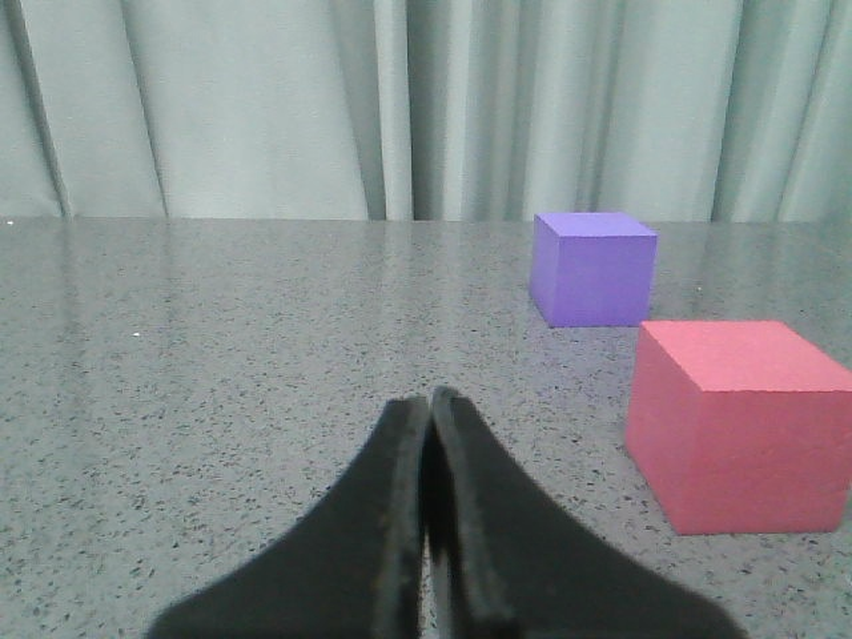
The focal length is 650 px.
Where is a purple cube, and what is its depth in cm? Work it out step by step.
Location: (593, 258)
Edges: (531, 269), (652, 269)
Size in the image = 652 - 531 = 121 px
True size ≈ 8.0 cm
Depth = focal length × true size / size in the image = 650 × 8.0 / 121 = 43.0 cm
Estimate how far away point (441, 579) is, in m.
0.091
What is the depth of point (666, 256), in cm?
55.6
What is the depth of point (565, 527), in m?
0.075
